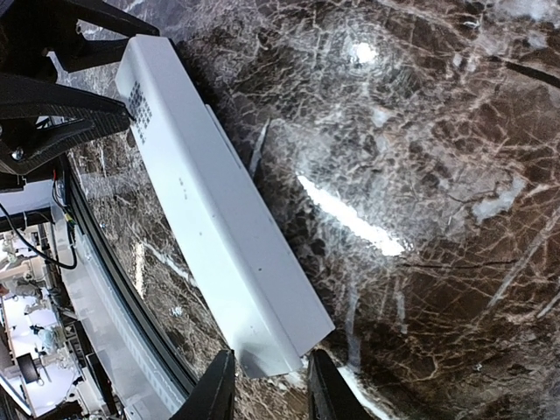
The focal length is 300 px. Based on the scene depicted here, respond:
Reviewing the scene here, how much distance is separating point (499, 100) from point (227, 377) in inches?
3.98

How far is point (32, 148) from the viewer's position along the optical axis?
0.11m

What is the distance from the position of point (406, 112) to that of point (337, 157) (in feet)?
0.08

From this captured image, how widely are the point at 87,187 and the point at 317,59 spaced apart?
31.1 cm

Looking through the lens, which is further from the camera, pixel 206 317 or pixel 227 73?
pixel 206 317

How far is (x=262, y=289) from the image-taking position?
8.6 centimetres

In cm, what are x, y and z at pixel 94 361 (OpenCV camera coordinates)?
(-44.4, 37.8, 59.4)

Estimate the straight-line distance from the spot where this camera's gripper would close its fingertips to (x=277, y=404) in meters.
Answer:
0.06

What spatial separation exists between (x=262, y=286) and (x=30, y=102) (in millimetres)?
110

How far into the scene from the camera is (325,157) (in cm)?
8.9

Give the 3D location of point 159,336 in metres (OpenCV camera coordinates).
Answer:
(-0.093, 0.105, 0.224)

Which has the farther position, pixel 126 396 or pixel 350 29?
pixel 126 396

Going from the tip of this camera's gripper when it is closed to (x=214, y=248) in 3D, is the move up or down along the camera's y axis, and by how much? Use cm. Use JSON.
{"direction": "up", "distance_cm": 4.0}

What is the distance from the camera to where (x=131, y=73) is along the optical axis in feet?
0.37

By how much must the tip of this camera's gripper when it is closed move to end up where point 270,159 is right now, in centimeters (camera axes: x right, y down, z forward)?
(-0.1, -7.0, 1.0)

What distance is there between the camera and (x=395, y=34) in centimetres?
6.5

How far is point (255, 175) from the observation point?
110mm

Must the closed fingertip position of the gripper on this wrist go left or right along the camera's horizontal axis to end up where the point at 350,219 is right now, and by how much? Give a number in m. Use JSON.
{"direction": "right", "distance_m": 0.023}

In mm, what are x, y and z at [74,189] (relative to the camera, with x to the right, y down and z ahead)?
(-274, -29, 356)

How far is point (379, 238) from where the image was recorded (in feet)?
0.27

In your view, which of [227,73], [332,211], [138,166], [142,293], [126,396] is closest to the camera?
[332,211]

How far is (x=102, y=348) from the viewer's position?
477 mm

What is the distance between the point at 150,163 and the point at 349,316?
93 millimetres

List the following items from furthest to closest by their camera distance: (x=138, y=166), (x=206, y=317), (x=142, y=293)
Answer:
(x=142, y=293) > (x=138, y=166) > (x=206, y=317)

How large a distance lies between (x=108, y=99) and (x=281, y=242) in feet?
0.29

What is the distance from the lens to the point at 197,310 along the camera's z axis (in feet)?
0.53

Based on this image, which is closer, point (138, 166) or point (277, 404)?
point (277, 404)
